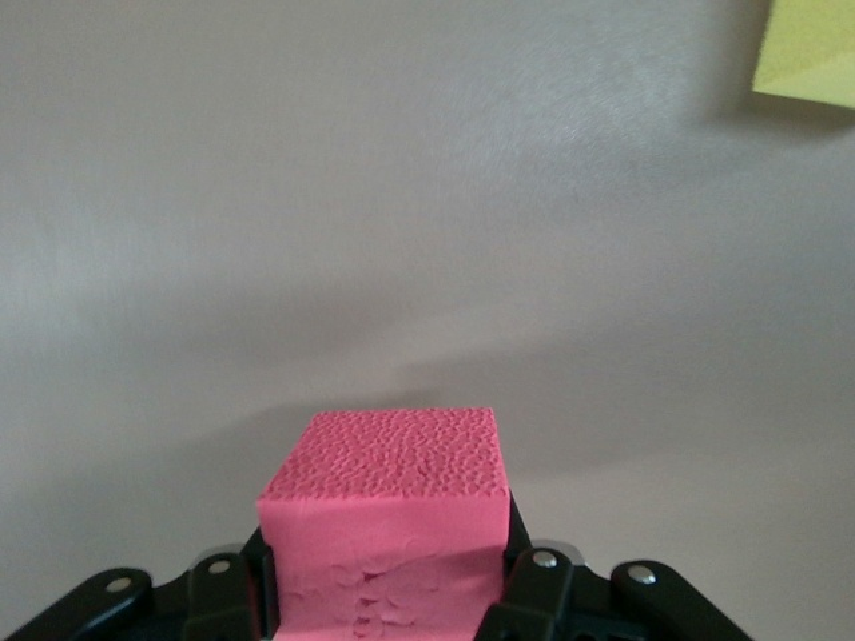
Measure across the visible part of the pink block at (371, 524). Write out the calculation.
Physical size ≈ 5.5 cm
Edges: (261, 524), (508, 524)
Apparent size = 508 − 261 = 247 px
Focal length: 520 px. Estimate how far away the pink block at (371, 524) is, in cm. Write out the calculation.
Distance from the camera = focal length × physical size ÷ apparent size = 520 × 5.5 ÷ 247 = 11.6 cm
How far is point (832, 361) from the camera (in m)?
0.247
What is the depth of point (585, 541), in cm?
25.5
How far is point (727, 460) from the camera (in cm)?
25.3
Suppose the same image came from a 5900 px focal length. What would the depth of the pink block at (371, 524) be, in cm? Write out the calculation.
Distance from the camera = focal length × physical size ÷ apparent size = 5900 × 5.5 ÷ 247 = 131.4 cm
